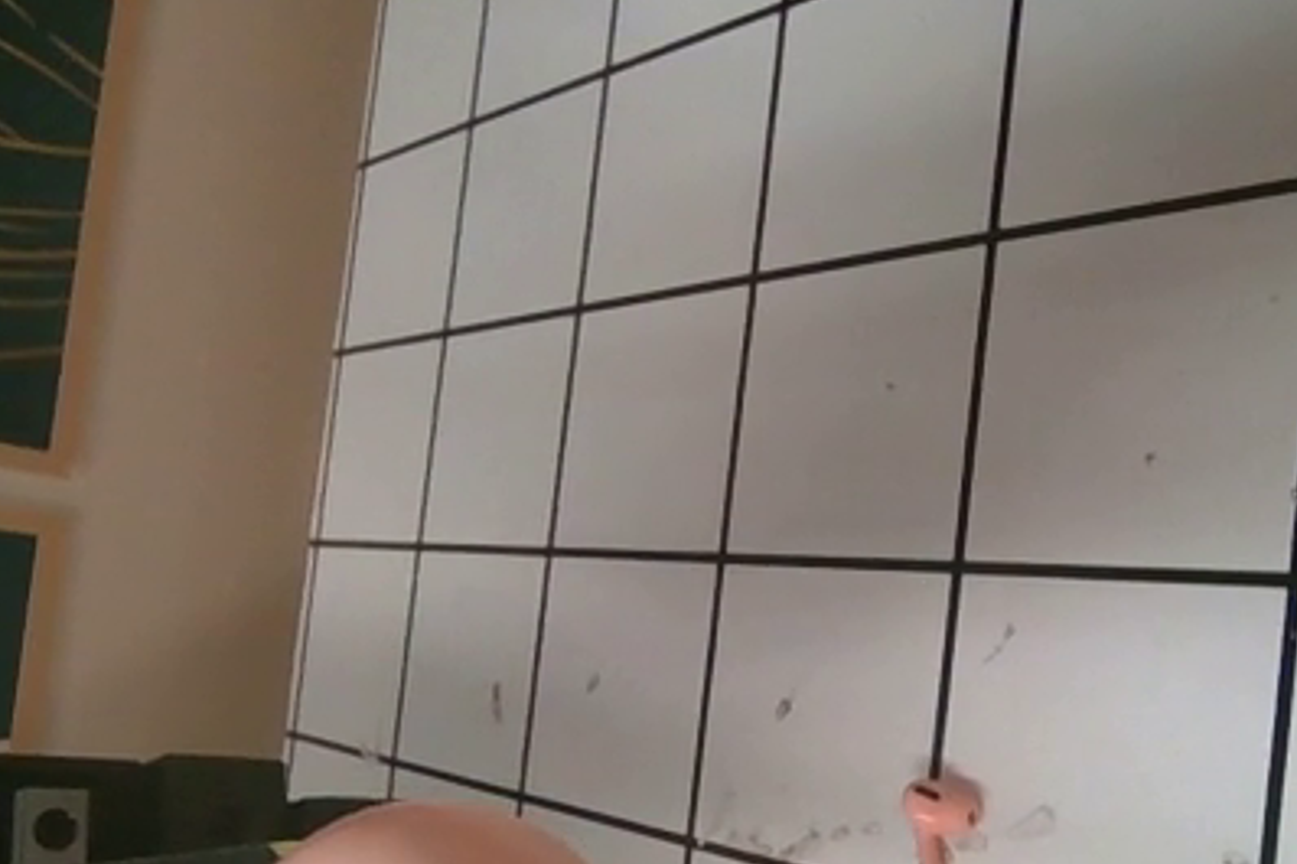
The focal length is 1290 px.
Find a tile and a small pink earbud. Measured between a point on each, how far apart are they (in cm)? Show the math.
Tile: at (1148, 363), depth ≈ 34.6 cm
Small pink earbud: at (946, 806), depth ≈ 36.7 cm
Difference in the image plane ≈ 13.2 cm
Depth difference = 36.7 - 34.6 = 2.1 cm
Distance = √(difference in the image plane² + depth difference²) = √(13.2² + 2.1²) = 13.4 cm
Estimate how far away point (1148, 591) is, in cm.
34.0
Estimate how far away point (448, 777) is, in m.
0.56
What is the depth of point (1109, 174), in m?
0.36
